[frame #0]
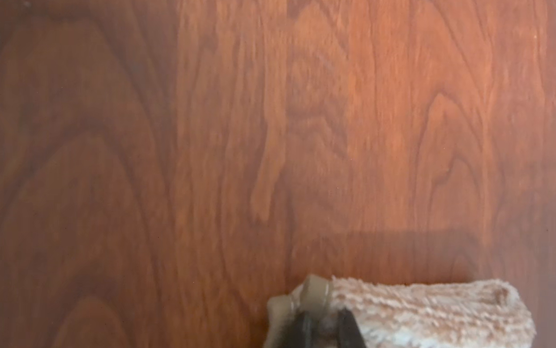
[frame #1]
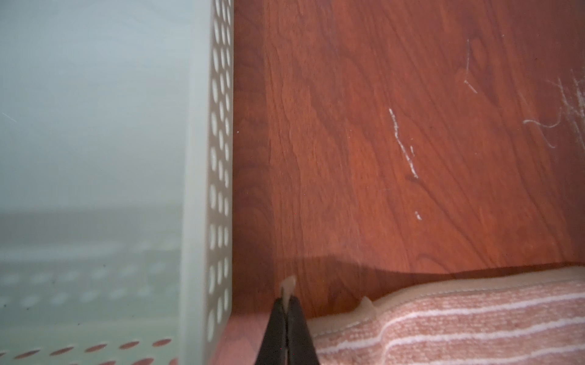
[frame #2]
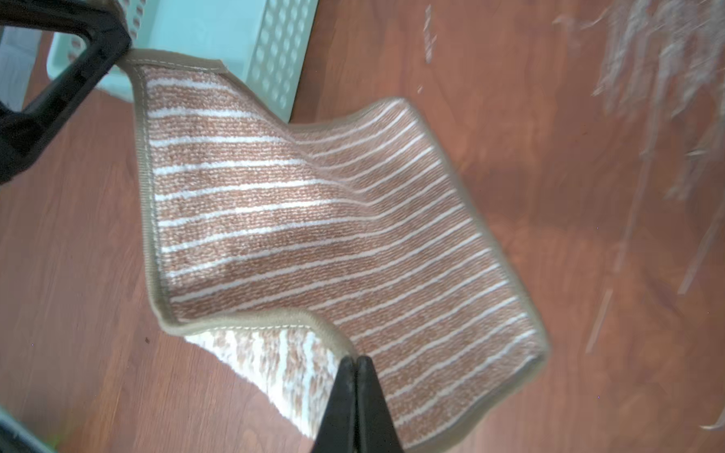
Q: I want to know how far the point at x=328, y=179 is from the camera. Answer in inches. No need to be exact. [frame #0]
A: 4in
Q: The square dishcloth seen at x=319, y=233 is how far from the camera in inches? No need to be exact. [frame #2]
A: 7in
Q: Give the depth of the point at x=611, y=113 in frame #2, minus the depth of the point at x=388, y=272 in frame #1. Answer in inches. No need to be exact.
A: 3in
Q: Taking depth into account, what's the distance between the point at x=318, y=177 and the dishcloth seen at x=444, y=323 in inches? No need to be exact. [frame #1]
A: 4in
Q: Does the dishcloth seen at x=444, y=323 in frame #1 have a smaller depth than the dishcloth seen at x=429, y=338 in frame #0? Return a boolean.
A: false
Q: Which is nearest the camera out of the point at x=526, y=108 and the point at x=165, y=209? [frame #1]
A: the point at x=165, y=209
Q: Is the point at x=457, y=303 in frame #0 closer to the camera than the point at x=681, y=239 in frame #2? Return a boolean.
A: true
